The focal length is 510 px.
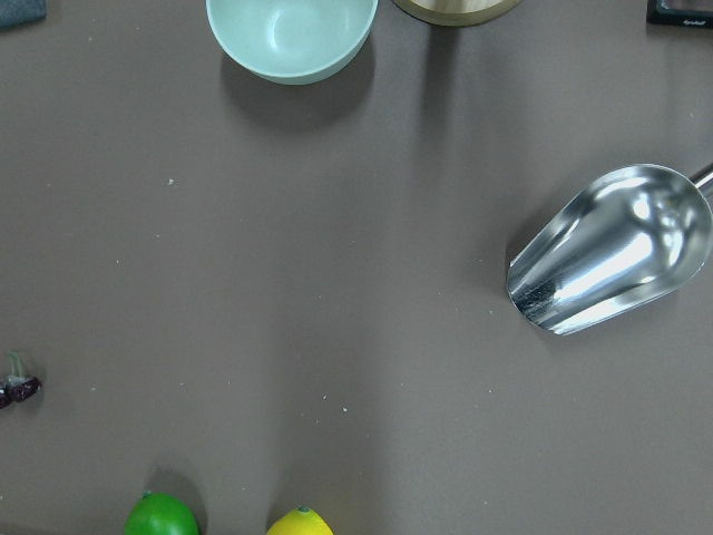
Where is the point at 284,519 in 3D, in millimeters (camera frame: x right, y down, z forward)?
(-56, 193, 391)

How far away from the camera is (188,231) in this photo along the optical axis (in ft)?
1.473

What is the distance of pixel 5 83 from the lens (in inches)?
18.78

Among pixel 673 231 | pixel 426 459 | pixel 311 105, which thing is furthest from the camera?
pixel 311 105

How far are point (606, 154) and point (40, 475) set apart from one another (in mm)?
552

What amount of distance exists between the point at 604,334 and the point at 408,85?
0.853ft

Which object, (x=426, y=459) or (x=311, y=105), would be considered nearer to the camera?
(x=426, y=459)

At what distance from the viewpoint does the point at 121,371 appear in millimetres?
446

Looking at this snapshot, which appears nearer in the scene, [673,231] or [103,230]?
[673,231]

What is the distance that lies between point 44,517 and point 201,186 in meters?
0.317

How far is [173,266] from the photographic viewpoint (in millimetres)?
448

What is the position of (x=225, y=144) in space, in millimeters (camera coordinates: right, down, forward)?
(-116, -106, 451)

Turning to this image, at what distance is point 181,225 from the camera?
450mm

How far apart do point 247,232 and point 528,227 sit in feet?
0.772

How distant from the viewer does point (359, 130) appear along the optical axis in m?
0.440

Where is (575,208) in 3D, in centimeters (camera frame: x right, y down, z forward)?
(16.3, -4.3, 38.7)

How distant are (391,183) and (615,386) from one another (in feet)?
0.791

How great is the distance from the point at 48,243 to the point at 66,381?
0.124 meters

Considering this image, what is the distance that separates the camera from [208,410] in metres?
0.436

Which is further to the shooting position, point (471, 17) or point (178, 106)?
point (178, 106)

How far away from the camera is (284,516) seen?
42.3cm

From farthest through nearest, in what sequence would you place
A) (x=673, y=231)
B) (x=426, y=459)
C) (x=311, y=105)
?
(x=311, y=105), (x=426, y=459), (x=673, y=231)

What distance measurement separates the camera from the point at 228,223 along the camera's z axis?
44.6 centimetres
